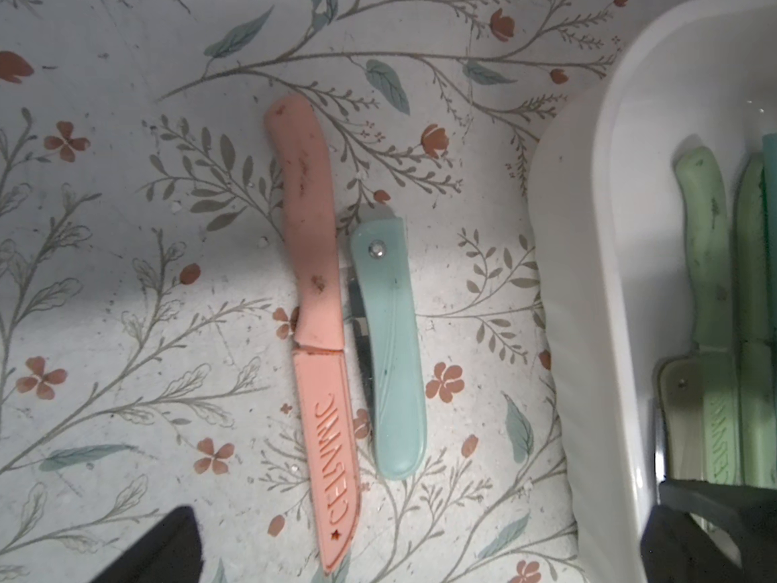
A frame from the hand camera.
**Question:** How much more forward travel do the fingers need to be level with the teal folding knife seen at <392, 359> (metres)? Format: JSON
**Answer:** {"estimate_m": 0.078}

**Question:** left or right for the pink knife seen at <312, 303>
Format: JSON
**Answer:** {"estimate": "left"}

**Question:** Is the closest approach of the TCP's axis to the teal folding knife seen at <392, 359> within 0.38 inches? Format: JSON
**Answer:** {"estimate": false}

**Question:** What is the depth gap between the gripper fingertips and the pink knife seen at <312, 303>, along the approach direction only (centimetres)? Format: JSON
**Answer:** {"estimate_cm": 8.0}

